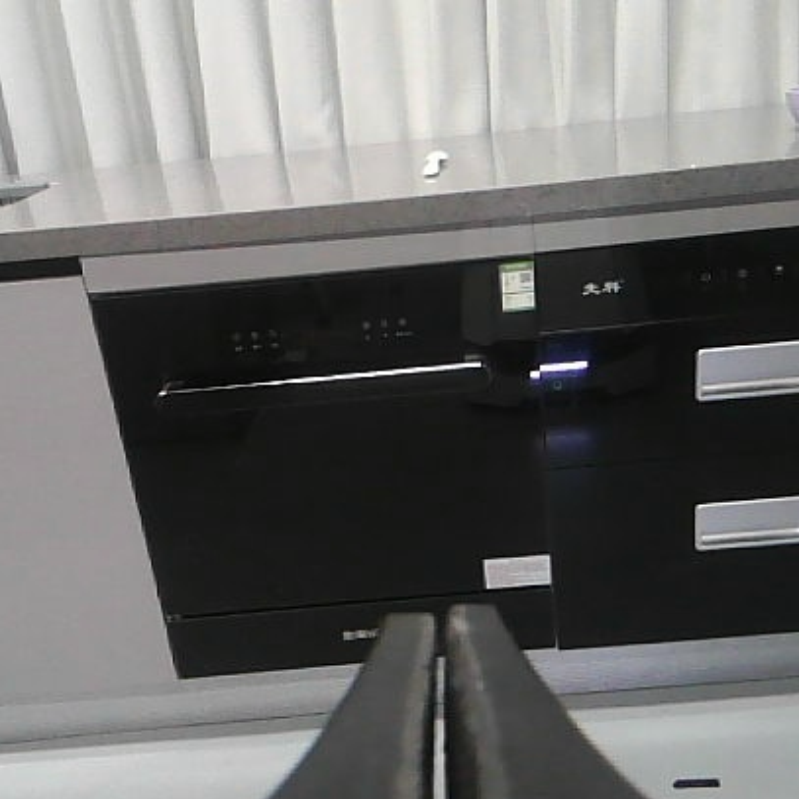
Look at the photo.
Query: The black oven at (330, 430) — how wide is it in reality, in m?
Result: 0.57 m
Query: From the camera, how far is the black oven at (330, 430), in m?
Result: 1.34 m
